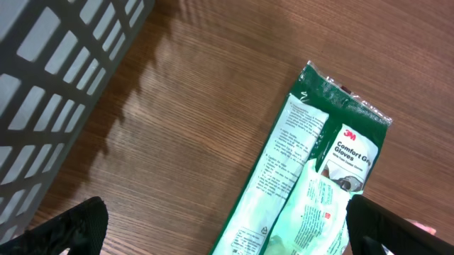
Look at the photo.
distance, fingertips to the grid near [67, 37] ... 13.3 cm
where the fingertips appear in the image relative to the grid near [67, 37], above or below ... below
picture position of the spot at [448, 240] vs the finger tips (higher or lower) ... lower
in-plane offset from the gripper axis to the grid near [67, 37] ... left 9.4 cm and up 6.1 cm
